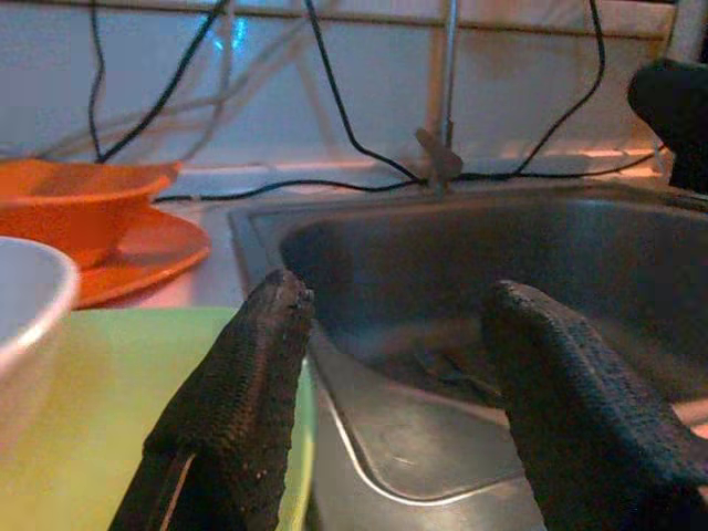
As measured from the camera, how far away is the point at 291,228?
0.435 m

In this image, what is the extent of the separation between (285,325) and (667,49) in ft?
2.271

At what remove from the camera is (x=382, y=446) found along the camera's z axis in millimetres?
153

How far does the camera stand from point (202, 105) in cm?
48.6

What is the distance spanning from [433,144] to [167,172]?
0.953 ft

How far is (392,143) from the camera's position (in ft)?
1.874

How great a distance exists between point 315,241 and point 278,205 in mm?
71

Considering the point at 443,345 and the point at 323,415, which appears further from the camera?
the point at 443,345

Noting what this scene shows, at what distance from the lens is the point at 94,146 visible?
452 mm

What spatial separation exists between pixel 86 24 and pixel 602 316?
664mm

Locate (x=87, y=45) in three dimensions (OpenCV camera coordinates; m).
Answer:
(-0.258, -0.212, 0.426)

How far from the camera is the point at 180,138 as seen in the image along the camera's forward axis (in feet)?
1.619

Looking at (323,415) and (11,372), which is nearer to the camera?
(11,372)

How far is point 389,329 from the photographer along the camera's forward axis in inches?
20.90

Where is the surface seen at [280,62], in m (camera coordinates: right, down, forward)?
(-0.085, -0.227, 0.495)

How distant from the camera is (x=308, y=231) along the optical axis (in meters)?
0.451

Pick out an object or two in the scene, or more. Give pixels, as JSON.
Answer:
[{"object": "green plate", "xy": [133, 388]}]

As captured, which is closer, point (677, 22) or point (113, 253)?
point (113, 253)
